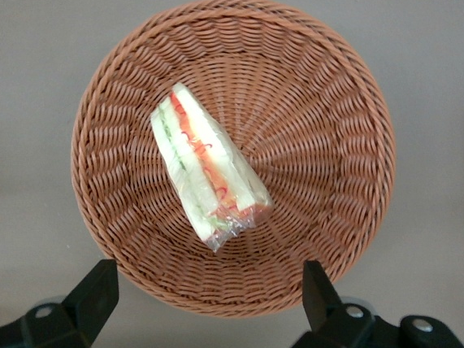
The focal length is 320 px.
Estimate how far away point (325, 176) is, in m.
0.324
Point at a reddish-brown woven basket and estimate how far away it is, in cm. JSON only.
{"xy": [332, 128], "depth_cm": 31.9}
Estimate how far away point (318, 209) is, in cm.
33.1
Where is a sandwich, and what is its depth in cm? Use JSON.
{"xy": [205, 164], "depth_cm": 23.6}
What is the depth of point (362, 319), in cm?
9.9
